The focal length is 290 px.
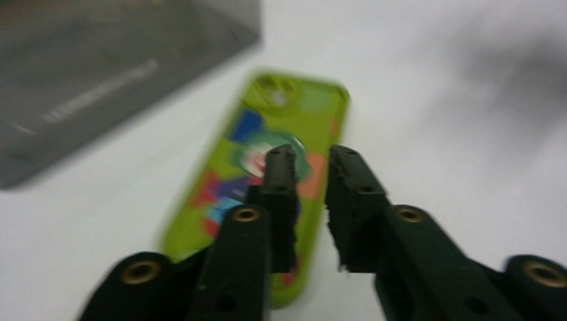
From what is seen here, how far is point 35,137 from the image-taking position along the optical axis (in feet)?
0.632

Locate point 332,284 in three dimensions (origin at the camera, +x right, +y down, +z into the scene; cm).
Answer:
(2.5, 6.1, 14.1)

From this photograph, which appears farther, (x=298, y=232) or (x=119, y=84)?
(x=119, y=84)

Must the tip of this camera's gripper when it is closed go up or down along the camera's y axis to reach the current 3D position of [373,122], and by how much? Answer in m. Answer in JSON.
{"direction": "up", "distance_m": 0.033}

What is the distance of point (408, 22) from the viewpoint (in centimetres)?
28.4

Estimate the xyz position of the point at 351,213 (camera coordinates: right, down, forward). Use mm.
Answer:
(18, 14, 77)

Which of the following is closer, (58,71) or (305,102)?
(305,102)

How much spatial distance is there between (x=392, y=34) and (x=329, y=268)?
228mm

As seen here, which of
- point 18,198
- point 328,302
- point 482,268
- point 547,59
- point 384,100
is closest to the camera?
point 482,268

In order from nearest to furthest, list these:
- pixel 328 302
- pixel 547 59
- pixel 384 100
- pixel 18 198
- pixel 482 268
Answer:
pixel 482 268, pixel 328 302, pixel 18 198, pixel 384 100, pixel 547 59

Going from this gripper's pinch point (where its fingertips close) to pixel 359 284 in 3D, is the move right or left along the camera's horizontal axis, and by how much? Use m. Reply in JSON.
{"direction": "right", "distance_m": 0.027}

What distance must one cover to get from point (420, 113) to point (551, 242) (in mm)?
106

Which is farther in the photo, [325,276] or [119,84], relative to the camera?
[119,84]

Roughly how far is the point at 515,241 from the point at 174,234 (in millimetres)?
180

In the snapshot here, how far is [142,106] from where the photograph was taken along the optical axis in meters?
0.209

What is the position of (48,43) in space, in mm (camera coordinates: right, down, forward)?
(-211, -105, 259)

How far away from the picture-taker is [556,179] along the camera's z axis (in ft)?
0.584

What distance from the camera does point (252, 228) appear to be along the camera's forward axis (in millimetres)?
69

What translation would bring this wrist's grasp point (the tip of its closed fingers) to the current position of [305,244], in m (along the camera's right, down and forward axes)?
(0.001, 0.034, 0.029)

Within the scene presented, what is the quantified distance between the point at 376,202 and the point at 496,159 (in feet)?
0.526

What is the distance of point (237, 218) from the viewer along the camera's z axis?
73 millimetres

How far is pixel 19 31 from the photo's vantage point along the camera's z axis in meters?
0.266

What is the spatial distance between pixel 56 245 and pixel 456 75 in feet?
0.977

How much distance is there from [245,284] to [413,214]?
0.044 m

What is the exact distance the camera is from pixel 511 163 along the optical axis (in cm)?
18.5

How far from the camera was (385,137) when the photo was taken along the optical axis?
196mm

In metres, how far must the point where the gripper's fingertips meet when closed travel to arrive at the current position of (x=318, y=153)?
0.064
